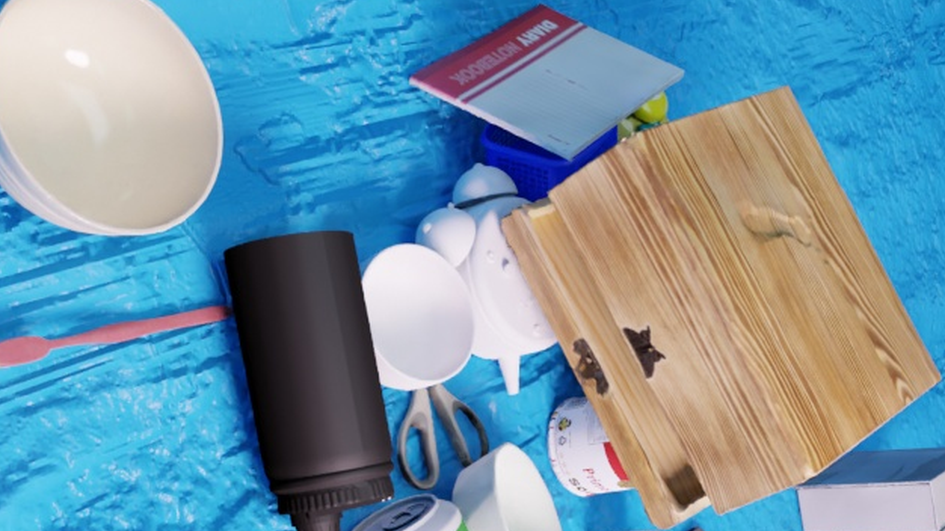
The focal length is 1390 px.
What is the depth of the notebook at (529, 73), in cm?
115.4
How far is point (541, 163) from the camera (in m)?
1.13
